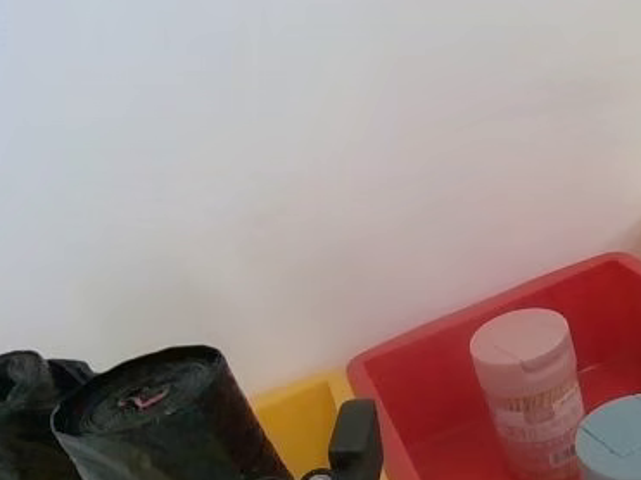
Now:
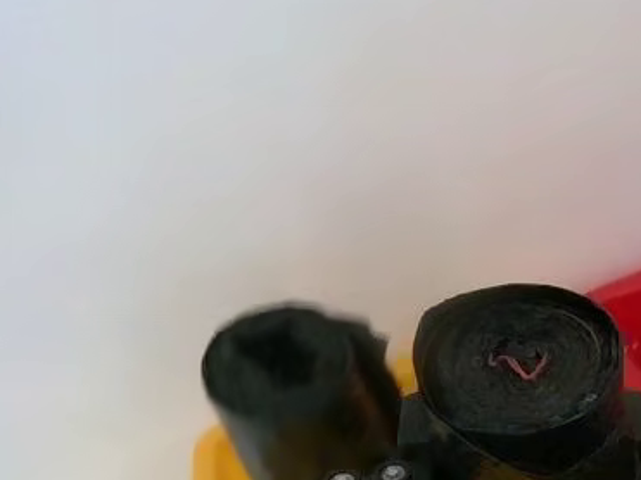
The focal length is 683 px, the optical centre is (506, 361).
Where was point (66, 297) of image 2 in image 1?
out of view
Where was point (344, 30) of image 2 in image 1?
[86, 146]
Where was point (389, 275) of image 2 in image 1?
[166, 344]
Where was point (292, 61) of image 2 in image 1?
[43, 172]
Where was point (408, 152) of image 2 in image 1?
[163, 239]
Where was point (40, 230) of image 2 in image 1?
out of view
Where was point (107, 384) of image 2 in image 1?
out of view
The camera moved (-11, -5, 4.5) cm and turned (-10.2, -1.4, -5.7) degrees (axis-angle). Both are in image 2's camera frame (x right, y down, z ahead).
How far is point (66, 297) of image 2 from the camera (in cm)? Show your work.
Same point in image 1: out of view, so can't triangulate
Depth by eye ≈ 24.8 cm
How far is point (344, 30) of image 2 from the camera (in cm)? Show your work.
Same point in image 1: (86, 146)
Lens distortion: small
With the camera's turn undone = (86, 146) rotated by (10.2, 1.4, 5.7) degrees = (107, -37)
Shift in x = 107 − 344 = -237 px
Pixels from centre = 107 − 506 = -399 px
Depth = (focal length × move right − pixels from centre × move ahead) ÷ shift = (683 × (-11) − (-399) × 4.5) ÷ (-237) = (-7513 − (-1795.5)) ÷ (-237) = -5717.5 ÷ (-237) = 24.1 cm
